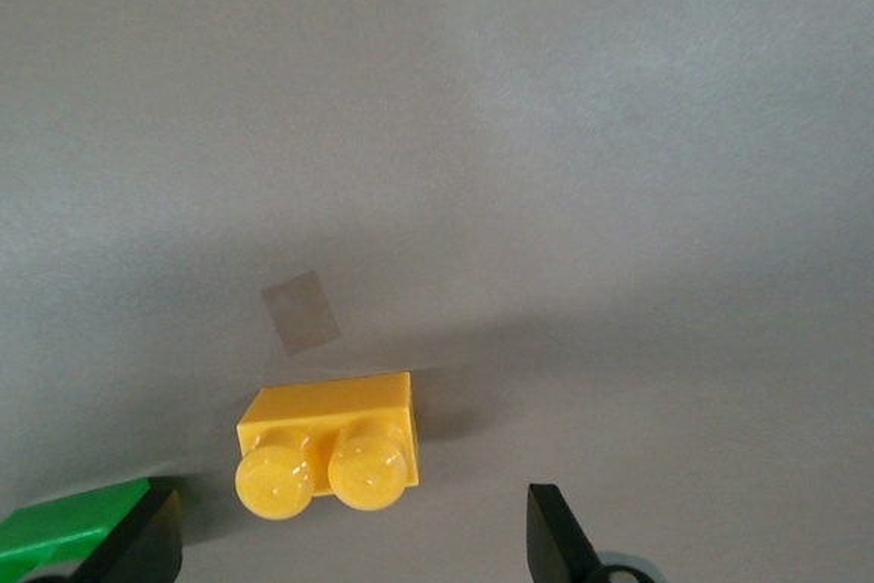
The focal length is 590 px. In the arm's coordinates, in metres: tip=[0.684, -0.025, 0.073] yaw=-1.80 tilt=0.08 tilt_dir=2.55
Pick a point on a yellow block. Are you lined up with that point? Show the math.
Yellow block: pixel (328, 448)
Where the gripper would land: (364, 451)
Error right in the image ~ -0.014 m
Error up in the image ~ -0.006 m
Image right, in the arm's axes = (cos(yaw), sin(yaw)) = (cos(-1.80), sin(-1.80)) = (-0.227, -0.974)
Image up, in the arm's axes = (-sin(yaw), cos(yaw)) = (0.974, -0.227)
Move = error right * image right + error up * image up = -0.014 * (-0.227, -0.974) + (-0.006) * (0.974, -0.227) = (-0.003, 0.015) m
Goal = tip + move = (0.684, -0.025) + (-0.003, 0.015) = (0.681, -0.010) m
Distance to move = sqrt((-0.003)**2 + 0.015**2) = 0.015 m
Lined up (within 0.02 m)? 0.015 < 0.02, so yes
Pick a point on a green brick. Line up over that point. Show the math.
Green brick: pixel (49, 550)
Where the gripper would land: (364, 451)
Error right in the image ~ -0.122 m
Error up in the image ~ -0.048 m
Image right, in the arm's axes = (cos(yaw), sin(yaw)) = (cos(-1.80), sin(-1.80)) = (-0.227, -0.974)
Image up, in the arm's axes = (-sin(yaw), cos(yaw)) = (0.974, -0.227)
Move = error right * image right + error up * image up = -0.122 * (-0.227, -0.974) + (-0.048) * (0.974, -0.227) = (-0.019, 0.130) m
Goal = tip + move = (0.684, -0.025) + (-0.019, 0.130) = (0.665, 0.105) m
Distance to move = sqrt((-0.019)**2 + 0.130**2) = 0.131 m
Lined up to begin with (within 0.02 m)? 0.131 >= 0.02, so no
